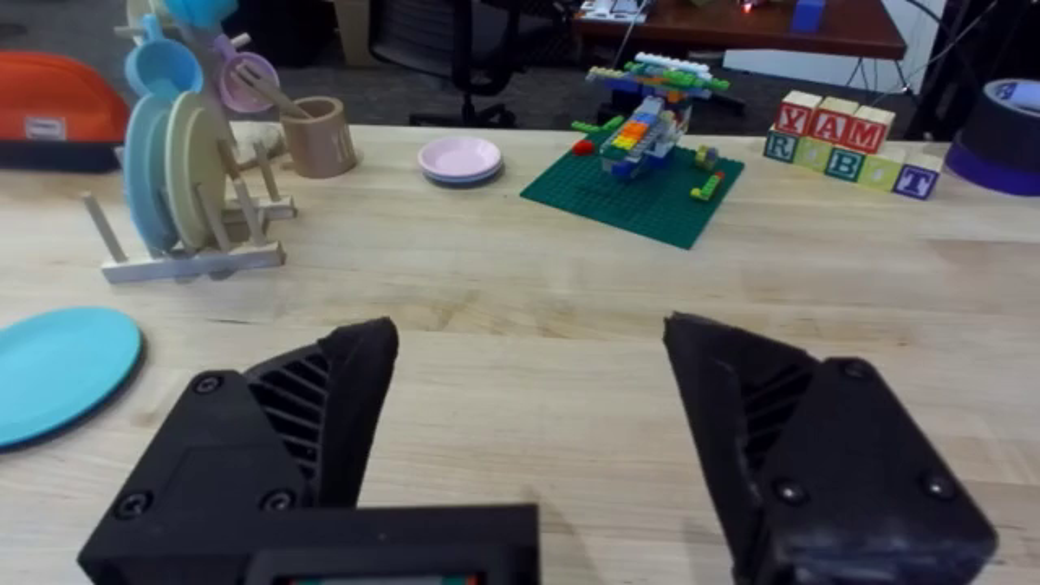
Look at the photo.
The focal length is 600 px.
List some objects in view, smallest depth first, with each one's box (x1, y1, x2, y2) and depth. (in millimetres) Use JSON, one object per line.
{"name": "blue plate", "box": [0, 307, 143, 448], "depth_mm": 378}
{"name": "blue plate", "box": [124, 96, 179, 252], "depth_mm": 398}
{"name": "beige plate", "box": [166, 93, 226, 249], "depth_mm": 413}
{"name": "colorful lego model", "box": [587, 52, 730, 179], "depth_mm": 500}
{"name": "green lego baseplate", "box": [522, 146, 744, 249], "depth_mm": 522}
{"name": "blue toy cup", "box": [125, 15, 203, 104], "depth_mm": 522}
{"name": "wooden letter block", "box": [892, 153, 942, 200], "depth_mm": 522}
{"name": "tape roll", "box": [946, 80, 1040, 195], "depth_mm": 524}
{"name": "wooden letter block", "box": [842, 106, 895, 154], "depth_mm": 525}
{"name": "wooden letter block", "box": [858, 146, 907, 192], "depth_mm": 535}
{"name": "wooden letter block", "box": [809, 98, 858, 145], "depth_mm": 542}
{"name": "colorful lego model", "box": [764, 91, 942, 200], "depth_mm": 547}
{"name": "wooden cup", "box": [281, 96, 358, 179], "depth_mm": 548}
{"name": "wooden letter block", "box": [824, 146, 866, 182], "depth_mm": 551}
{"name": "wooden letter block", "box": [775, 91, 822, 136], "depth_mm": 556}
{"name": "wooden letter block", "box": [795, 136, 834, 172], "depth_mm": 565}
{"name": "pink plate", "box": [418, 136, 502, 179], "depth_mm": 580}
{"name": "wooden letter block", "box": [764, 127, 800, 162], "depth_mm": 582}
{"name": "black office chair", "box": [369, 0, 561, 128], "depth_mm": 1825}

